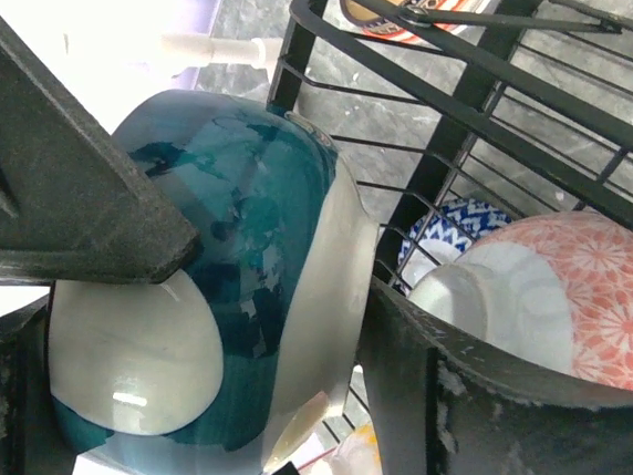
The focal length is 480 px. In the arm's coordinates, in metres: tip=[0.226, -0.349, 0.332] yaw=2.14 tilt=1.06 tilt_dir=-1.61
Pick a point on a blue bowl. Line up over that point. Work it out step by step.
Blue bowl: at (201, 361)
Spot straight below the gripper: (631, 156)
Error right in the picture: about 0.044 m (as if seen from straight overhead; perspective puts the point's pixel left of the landing spot)
Error up in the picture: about 0.012 m (as if seen from straight overhead; perspective puts the point's pixel below the landing spot)
Picture right, in the arm's axes = (cos(yaw), sin(yaw)) = (cos(2.14), sin(2.14)) = (-0.539, 0.842)
Picture up, in the arm's axes = (-sin(yaw), cos(yaw)) = (-0.842, -0.539)
Move = error right * picture right + error up * picture up = 0.044 * (-0.539, 0.842) + 0.012 * (-0.842, -0.539) = (-0.034, 0.031) m
Goal = tip + move = (0.226, -0.349) + (-0.034, 0.031) = (0.192, -0.318) m
Distance to move = sqrt((-0.034)^2 + 0.031^2) = 0.046 m
Lined up before moving (within 0.02 m)? 0.046 >= 0.02, so no
